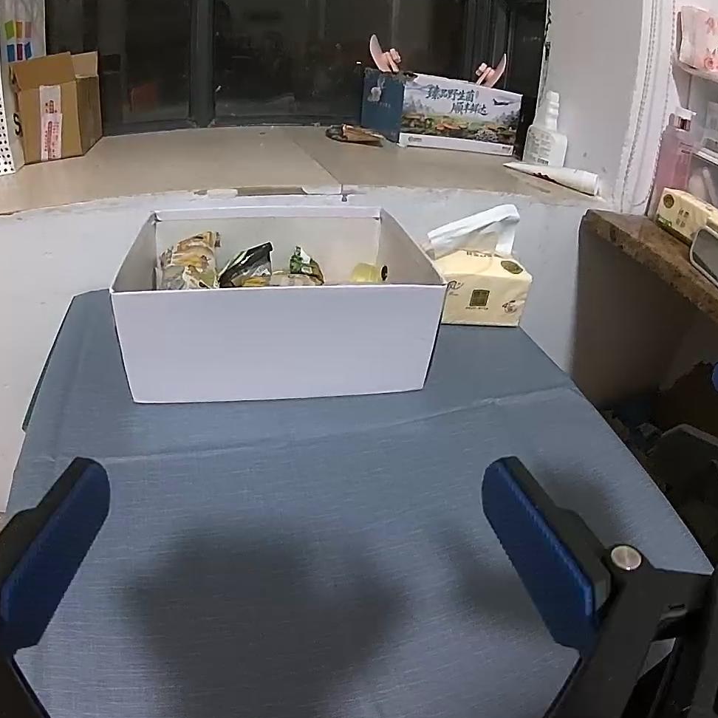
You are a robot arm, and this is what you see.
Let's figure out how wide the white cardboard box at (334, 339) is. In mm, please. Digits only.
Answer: 278
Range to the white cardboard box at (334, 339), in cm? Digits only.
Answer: 39.1
